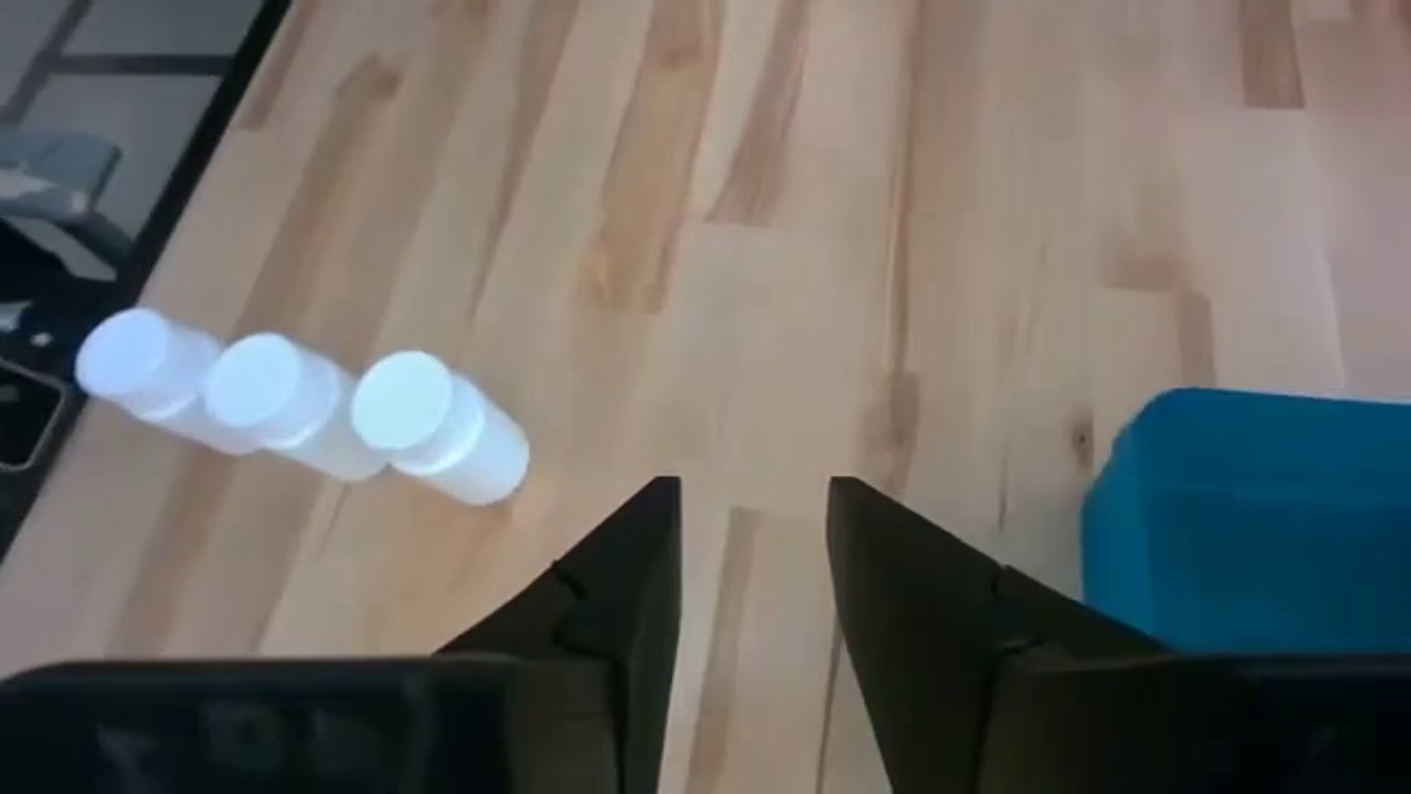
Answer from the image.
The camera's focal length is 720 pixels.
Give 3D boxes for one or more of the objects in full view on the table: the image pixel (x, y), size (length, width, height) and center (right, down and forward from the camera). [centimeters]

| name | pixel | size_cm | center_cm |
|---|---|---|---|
| white plastic bottle | [433, 424] | [3.8, 3.6, 7.2] | [-9.4, 1.7, 27.0] |

